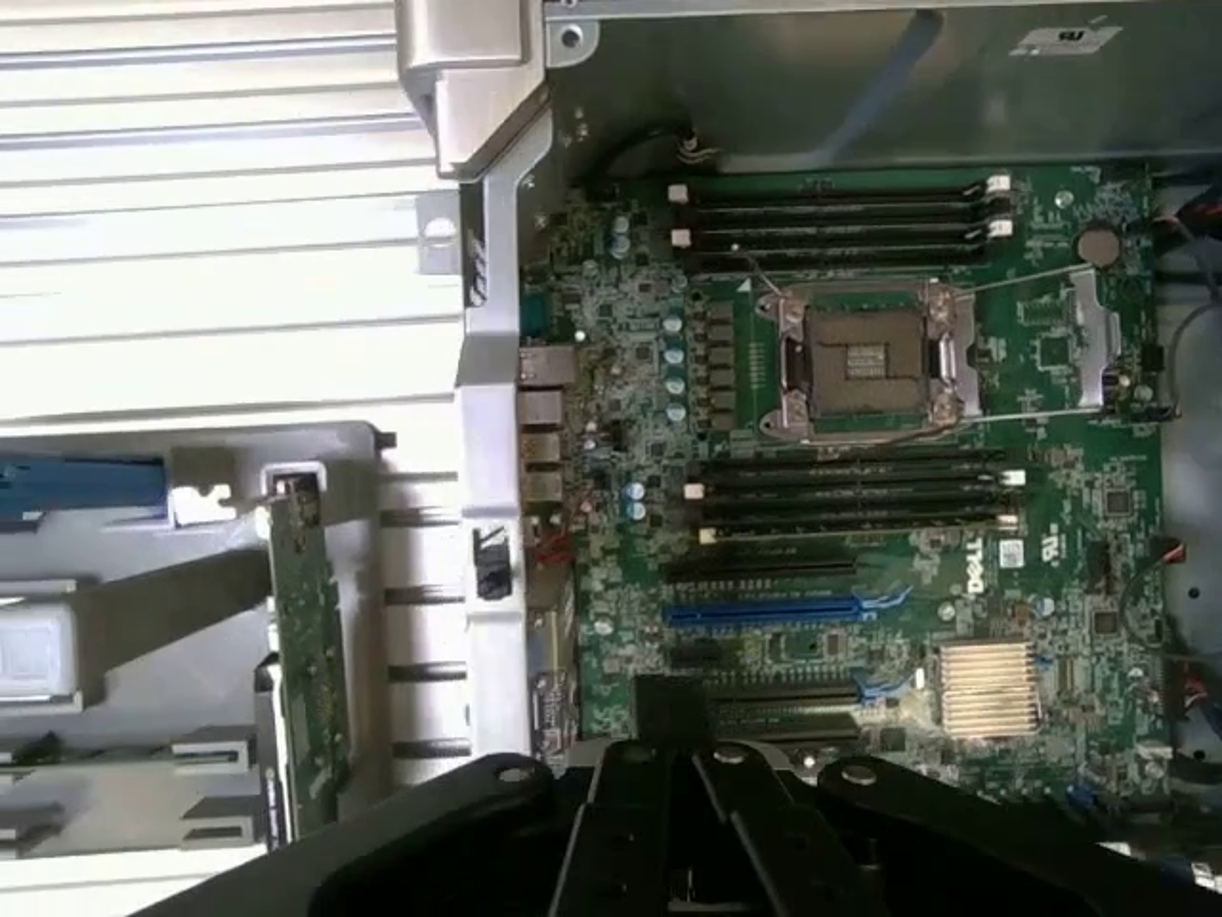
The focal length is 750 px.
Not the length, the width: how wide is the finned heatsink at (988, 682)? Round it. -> About 5 centimeters
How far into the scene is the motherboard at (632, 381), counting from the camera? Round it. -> About 36 centimeters
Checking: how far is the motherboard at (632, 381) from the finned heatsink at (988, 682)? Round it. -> About 22 centimeters
